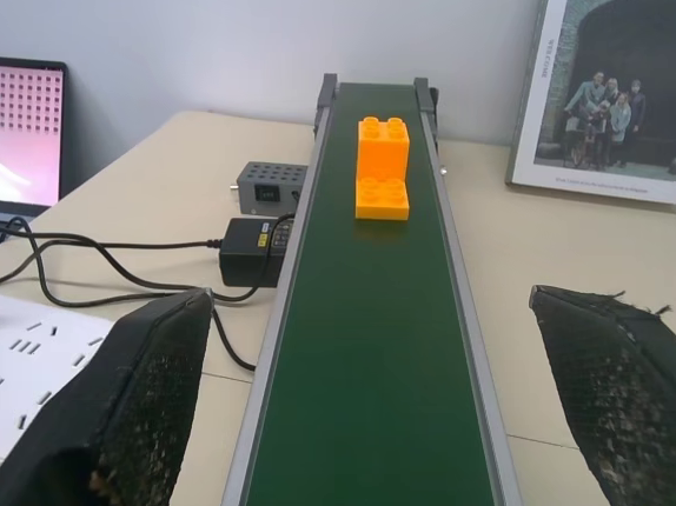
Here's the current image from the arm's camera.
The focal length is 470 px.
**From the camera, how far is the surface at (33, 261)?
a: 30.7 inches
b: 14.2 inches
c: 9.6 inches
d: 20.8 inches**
b: 14.2 inches

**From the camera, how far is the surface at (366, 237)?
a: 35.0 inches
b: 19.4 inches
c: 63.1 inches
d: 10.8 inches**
d: 10.8 inches

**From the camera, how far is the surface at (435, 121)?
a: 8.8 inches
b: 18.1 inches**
b: 18.1 inches

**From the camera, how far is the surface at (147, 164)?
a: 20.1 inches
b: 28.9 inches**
a: 20.1 inches

